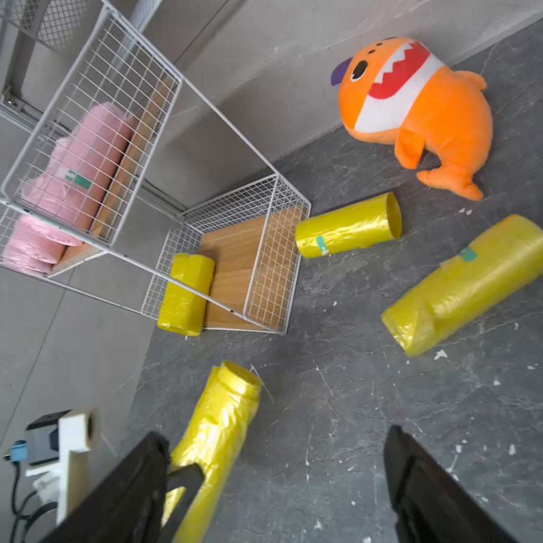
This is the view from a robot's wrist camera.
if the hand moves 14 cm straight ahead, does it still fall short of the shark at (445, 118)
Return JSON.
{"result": true}
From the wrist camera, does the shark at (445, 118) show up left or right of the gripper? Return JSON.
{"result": "right"}
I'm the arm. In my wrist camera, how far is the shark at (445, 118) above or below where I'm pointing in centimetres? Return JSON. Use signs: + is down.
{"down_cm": -8.1}
